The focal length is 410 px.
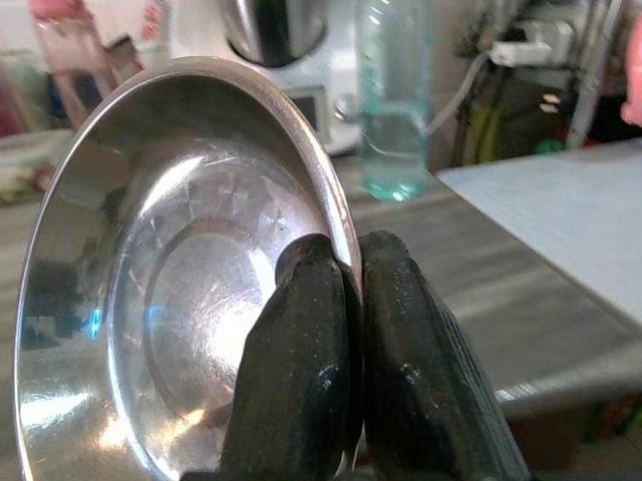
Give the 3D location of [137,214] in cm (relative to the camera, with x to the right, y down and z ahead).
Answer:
(-8.1, -1.0, 18.1)

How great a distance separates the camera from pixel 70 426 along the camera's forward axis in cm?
16.7

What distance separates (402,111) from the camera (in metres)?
0.400

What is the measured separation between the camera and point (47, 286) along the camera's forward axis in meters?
0.174

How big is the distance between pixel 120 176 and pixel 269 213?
77 millimetres

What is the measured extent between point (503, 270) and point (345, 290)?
268mm

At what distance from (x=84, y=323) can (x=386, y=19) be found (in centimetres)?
33.8

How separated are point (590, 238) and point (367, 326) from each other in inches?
13.78

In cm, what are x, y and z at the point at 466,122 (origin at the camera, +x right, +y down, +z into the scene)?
(27.9, -21.6, 76.9)

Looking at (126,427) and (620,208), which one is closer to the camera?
(126,427)

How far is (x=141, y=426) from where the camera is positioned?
0.168m

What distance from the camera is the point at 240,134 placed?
13.8 centimetres

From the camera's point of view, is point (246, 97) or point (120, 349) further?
point (120, 349)

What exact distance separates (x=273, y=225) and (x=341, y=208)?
0.185ft

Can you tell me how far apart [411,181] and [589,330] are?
236 millimetres

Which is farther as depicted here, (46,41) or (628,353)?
(46,41)

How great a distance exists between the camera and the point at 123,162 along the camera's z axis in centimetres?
16.6

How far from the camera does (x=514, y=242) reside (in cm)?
34.5

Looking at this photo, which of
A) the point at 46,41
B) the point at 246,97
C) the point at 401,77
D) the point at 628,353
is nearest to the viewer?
the point at 246,97

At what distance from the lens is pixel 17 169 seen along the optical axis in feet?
1.687

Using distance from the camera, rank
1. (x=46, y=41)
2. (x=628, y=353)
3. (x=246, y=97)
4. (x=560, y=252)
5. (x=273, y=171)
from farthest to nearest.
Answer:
(x=46, y=41)
(x=560, y=252)
(x=628, y=353)
(x=273, y=171)
(x=246, y=97)

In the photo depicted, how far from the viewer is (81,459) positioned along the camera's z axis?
0.538 feet

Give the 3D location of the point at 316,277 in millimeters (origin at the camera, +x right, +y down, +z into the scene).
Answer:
(-1, 7, 72)
